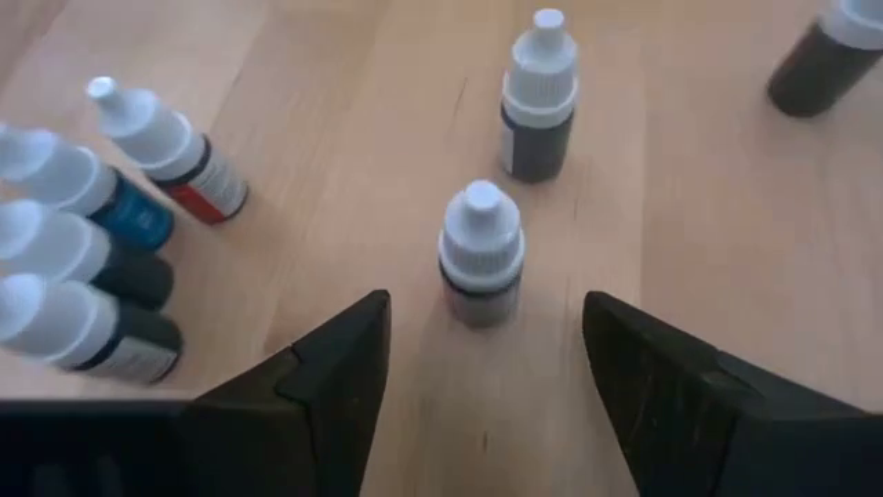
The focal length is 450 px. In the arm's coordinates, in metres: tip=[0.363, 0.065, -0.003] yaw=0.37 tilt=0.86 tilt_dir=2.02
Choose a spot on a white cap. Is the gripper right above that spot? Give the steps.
White cap: pixel (541, 84)
Going straight down, the gripper lands at: (483, 322)
Gap right in the image ~ 0.014 m
Gap up in the image ~ 0.043 m
Image right, in the arm's axes = (cos(yaw), sin(yaw)) = (cos(0.37), sin(0.37)) = (0.932, 0.362)
Image up, in the arm's axes = (-sin(yaw), cos(yaw)) = (-0.362, 0.932)
Move = gap right * image right + gap up * image up = 0.014 * (0.932, 0.362) + 0.043 * (-0.362, 0.932) = (-0.003, 0.045) m
Target = tip + move = (0.363, 0.065) + (-0.003, 0.045) = (0.360, 0.110) m
Distance to move = sqrt((-0.003)**2 + 0.045**2) = 0.045 m
Lined up (within 0.02 m)? 0.045 >= 0.02, so no
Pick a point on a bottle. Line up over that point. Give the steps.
Bottle: pixel (175, 156)
Going straight down, the gripper lands at: (483, 322)
Gap right in the image ~ -0.073 m
Gap up in the image ~ 0.034 m
Image right, in the arm's axes = (cos(yaw), sin(yaw)) = (cos(0.37), sin(0.37)) = (0.932, 0.362)
Image up, in the arm's axes = (-sin(yaw), cos(yaw)) = (-0.362, 0.932)
Move = gap right * image right + gap up * image up = -0.073 * (0.932, 0.362) + 0.034 * (-0.362, 0.932) = (-0.080, 0.005) m
Target = tip + move = (0.363, 0.065) + (-0.080, 0.005) = (0.283, 0.070) m
Distance to move = sqrt((-0.080)**2 + 0.005**2) = 0.080 m
Lined up to begin with (within 0.02 m)? 0.080 >= 0.02, so no
